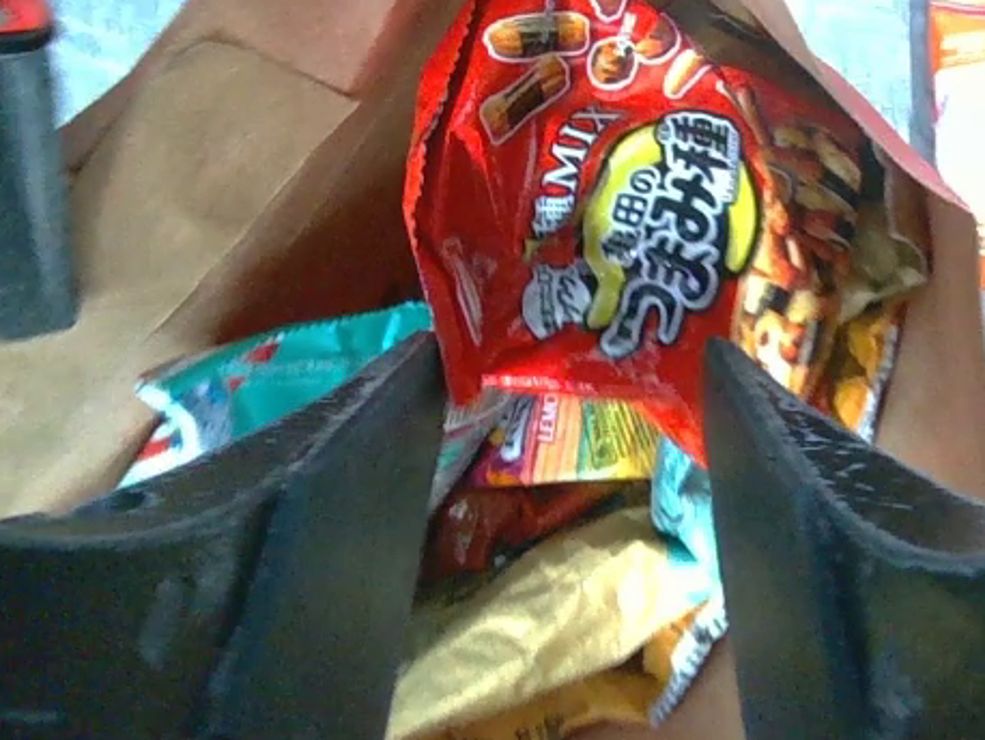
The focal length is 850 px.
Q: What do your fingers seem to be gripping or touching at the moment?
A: Possibly the red snack packet between them.
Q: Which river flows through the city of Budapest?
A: The Danube.
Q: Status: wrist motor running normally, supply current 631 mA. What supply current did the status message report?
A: The reported supply current is 631 mA.
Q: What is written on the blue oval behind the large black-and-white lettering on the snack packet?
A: The oval is yellow; it reads 亀田のつまみ種.
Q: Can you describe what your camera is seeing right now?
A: A brown paper bag holding several colourful snack packets, with two dark gripper fingers reaching in.
